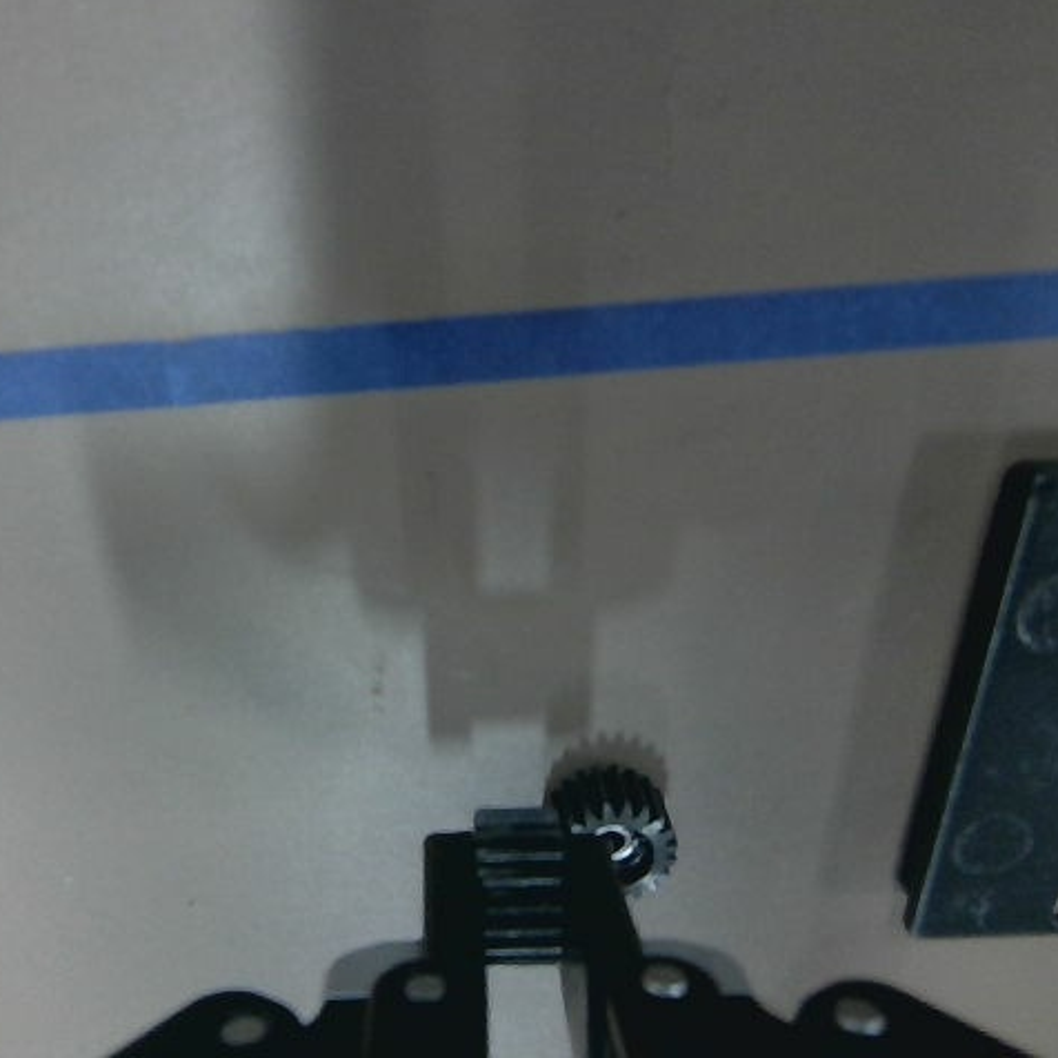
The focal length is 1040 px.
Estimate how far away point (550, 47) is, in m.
0.135
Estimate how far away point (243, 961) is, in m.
0.201
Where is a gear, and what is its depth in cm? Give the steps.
Location: (614, 803)
Edge pixels: (576, 772), (669, 868)
Size in pixels = √((669 − 576)² + (868 − 772)²) = 134 px
Real size ≈ 2.3 cm
Depth = focal length × real size / size in pixels = 1040 × 2.3 / 134 = 17.9 cm
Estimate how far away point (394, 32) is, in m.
0.133
